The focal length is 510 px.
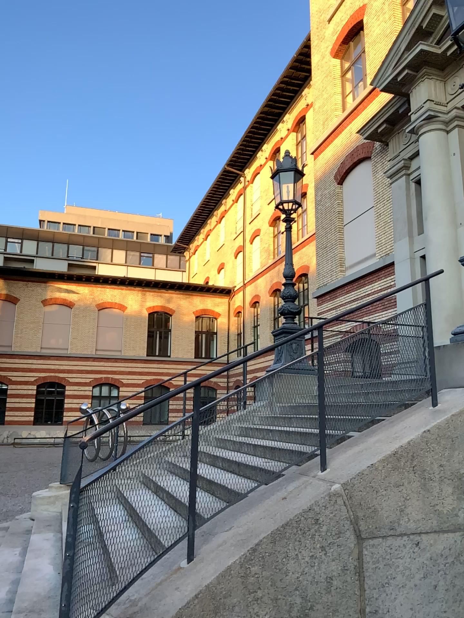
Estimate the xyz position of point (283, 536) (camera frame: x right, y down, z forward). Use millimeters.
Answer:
(293, 1323, 2906)

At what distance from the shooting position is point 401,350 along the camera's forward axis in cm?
393

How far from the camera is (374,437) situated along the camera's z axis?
3.58 m

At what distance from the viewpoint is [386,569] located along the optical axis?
314 centimetres

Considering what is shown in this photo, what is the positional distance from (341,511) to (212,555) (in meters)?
0.82

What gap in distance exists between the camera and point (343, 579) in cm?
302

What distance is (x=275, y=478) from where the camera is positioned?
3.40 m

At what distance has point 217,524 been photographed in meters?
3.14

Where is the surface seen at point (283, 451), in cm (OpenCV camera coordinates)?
(33, 96, 331)

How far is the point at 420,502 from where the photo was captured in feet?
10.9

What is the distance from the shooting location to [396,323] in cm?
394

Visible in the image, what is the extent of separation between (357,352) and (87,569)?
228 cm

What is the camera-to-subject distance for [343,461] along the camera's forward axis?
3.38m

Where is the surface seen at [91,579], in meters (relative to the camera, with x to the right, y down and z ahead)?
(-0.64, 1.27, 2.35)
